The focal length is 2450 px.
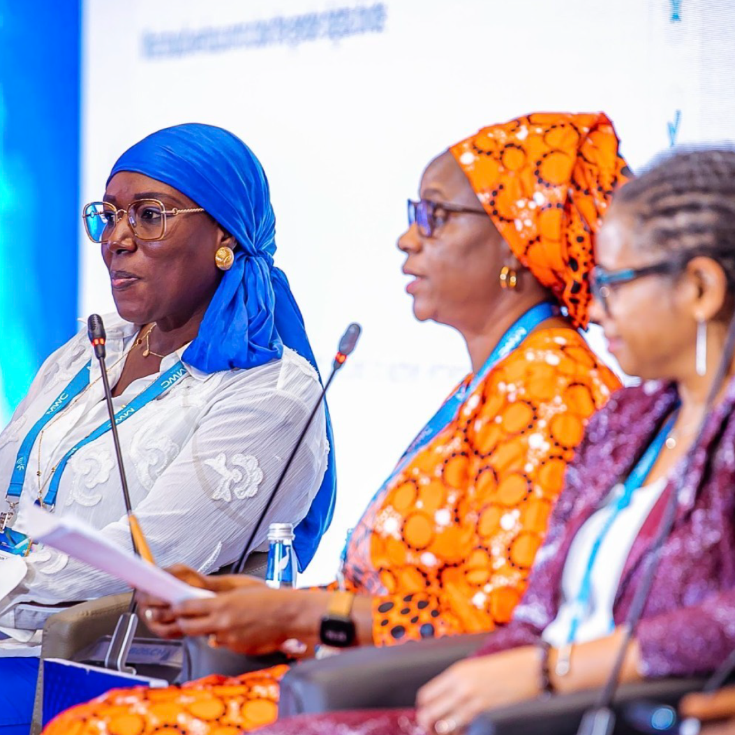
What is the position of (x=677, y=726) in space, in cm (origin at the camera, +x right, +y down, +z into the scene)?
(36, 41, 282)

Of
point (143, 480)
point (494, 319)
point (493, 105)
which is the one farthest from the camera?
point (493, 105)

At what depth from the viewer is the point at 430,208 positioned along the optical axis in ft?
14.1

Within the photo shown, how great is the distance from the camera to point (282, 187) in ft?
28.3

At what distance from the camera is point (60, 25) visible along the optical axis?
10.0 metres

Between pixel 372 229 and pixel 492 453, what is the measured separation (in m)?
4.18

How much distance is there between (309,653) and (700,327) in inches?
49.2

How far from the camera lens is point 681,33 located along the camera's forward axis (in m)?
6.43

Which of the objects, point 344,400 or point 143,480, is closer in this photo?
point 143,480

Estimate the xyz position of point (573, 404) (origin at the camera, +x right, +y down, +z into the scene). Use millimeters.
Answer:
(326, 58, 3891)

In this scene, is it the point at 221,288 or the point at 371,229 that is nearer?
the point at 221,288

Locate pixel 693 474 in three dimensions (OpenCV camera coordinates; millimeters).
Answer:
(418, 137, 3145)

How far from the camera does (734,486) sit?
3092 millimetres

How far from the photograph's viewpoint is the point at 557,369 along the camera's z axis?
3951mm

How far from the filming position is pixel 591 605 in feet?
11.1

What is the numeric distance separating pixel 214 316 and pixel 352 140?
2.37 metres

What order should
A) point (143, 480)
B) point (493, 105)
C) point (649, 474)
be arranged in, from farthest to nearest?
1. point (493, 105)
2. point (143, 480)
3. point (649, 474)

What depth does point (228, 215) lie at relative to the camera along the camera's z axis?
6.00 meters

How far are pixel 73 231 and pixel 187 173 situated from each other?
4.26 metres

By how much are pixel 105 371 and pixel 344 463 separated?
331cm

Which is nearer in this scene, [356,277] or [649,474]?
[649,474]

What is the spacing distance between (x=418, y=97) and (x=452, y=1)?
343mm

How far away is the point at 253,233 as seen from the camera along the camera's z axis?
6172 mm
